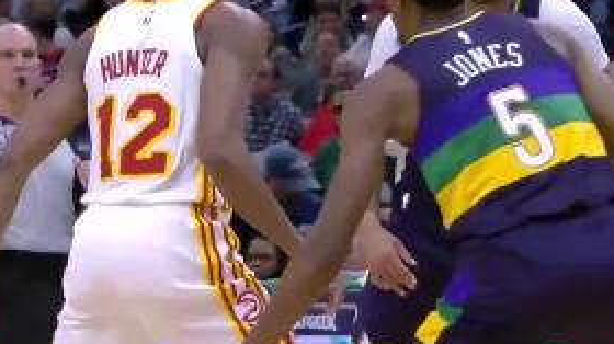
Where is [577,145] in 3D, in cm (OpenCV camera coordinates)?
(65, -6, 622)

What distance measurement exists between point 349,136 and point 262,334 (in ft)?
1.73

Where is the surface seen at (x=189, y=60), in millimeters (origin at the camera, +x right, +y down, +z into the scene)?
(-318, -303, 7007)

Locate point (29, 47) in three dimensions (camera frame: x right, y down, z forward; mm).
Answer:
(-979, -441, 9139)

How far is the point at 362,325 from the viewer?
7561mm

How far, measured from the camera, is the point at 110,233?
6917mm

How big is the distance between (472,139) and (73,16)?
12.5m

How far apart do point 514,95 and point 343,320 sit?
4.36m

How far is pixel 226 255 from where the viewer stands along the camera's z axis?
6.97m

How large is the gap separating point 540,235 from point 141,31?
4.95 feet

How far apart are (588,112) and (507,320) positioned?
0.63m

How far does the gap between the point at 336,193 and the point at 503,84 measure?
0.49 meters

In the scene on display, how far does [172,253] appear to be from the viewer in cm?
686

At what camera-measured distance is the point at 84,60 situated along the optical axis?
23.6 feet

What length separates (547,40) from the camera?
21.2 ft

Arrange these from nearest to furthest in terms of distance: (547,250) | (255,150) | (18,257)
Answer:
(547,250), (18,257), (255,150)

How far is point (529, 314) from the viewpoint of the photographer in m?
6.03

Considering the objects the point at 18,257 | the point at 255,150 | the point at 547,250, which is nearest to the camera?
the point at 547,250

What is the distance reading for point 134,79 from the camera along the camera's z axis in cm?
703

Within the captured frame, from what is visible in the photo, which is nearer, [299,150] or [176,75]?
[176,75]

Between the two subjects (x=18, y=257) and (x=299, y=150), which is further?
(x=299, y=150)

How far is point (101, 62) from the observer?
23.3 feet

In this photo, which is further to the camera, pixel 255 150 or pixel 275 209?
pixel 255 150
